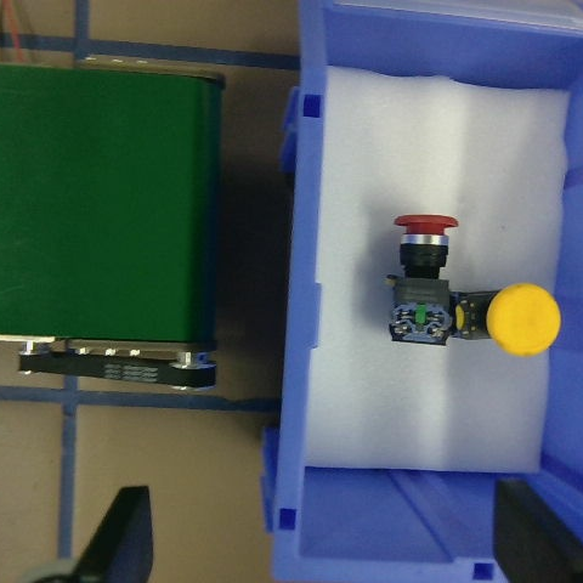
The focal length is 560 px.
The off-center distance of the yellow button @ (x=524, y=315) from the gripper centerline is 12 cm to the right.
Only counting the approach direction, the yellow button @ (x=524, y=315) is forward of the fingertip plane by 14 cm.
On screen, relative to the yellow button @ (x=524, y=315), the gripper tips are lower.
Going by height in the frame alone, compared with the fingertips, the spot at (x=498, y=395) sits higher.
